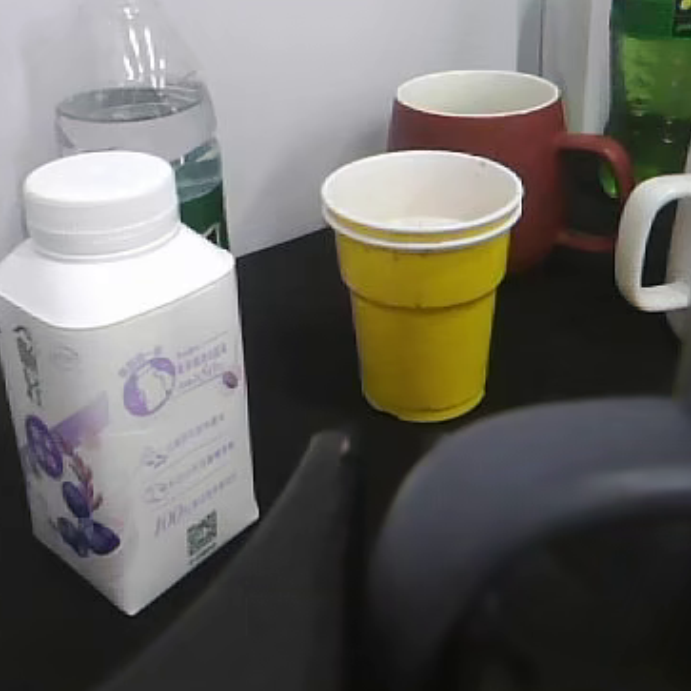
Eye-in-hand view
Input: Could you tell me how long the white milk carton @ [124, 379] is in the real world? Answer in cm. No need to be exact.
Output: 13 centimetres.
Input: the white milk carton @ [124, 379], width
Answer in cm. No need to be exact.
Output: 7 centimetres.
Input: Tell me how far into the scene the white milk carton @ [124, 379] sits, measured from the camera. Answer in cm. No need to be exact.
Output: 24 centimetres.
